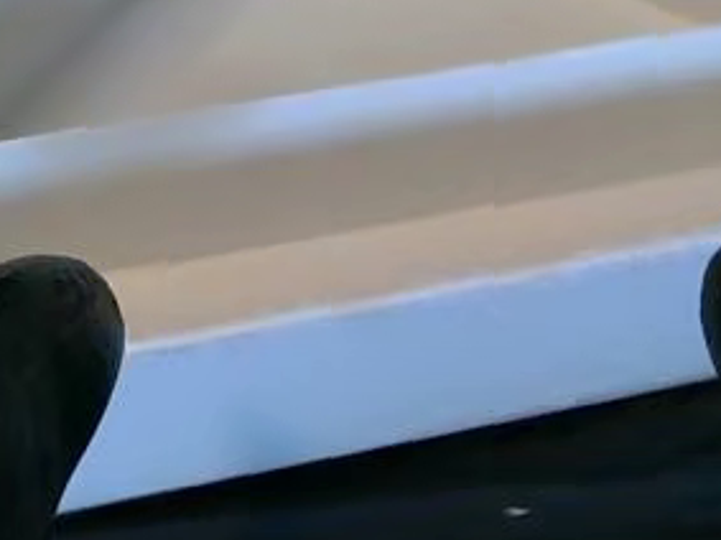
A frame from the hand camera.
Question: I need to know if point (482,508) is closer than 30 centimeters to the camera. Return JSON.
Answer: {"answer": true}

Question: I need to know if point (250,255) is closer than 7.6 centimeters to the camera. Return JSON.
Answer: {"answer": false}

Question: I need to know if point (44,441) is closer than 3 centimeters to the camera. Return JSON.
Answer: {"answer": false}

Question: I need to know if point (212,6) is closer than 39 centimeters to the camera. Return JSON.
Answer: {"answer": true}

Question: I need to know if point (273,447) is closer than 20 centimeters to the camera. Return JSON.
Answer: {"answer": true}

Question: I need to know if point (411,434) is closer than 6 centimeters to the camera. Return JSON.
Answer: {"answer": false}

